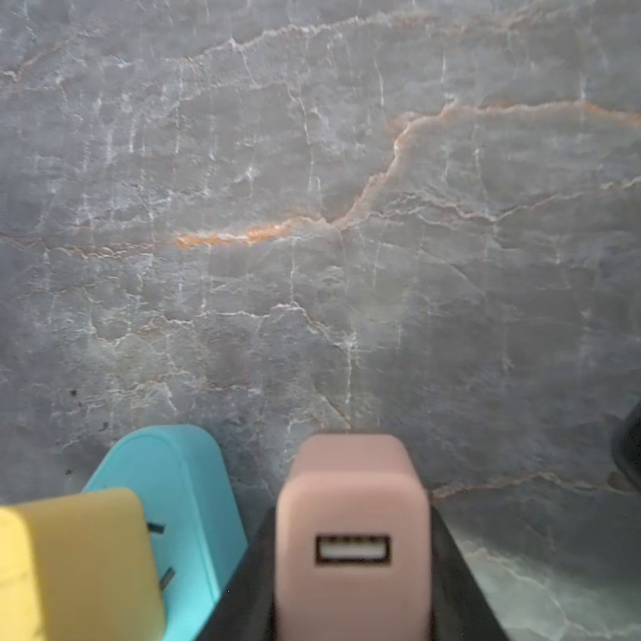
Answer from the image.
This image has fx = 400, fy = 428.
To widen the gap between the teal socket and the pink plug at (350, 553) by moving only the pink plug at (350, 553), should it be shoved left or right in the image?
Right.
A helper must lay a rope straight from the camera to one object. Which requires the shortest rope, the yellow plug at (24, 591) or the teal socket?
The yellow plug.
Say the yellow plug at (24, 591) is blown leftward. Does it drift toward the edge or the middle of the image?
The edge.
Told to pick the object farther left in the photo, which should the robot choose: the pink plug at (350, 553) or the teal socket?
The teal socket.
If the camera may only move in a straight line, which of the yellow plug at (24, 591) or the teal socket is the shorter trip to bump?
The yellow plug.
